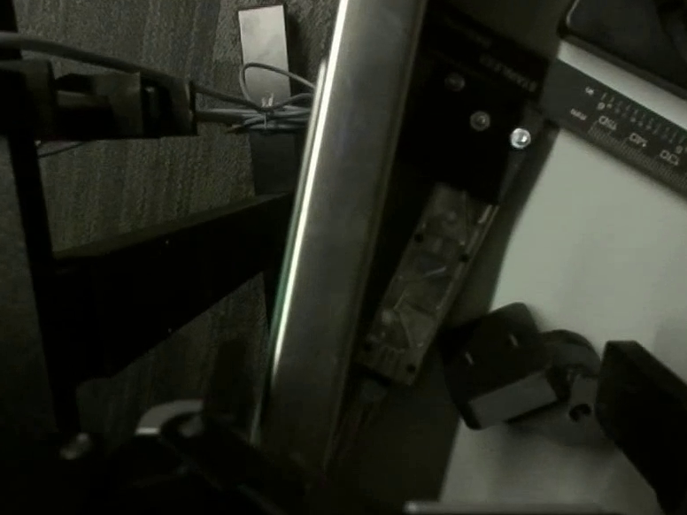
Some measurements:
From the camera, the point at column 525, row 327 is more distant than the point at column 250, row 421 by 45 millimeters.
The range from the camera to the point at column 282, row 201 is 893 millimeters.
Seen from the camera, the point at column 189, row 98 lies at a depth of 264 millimeters.
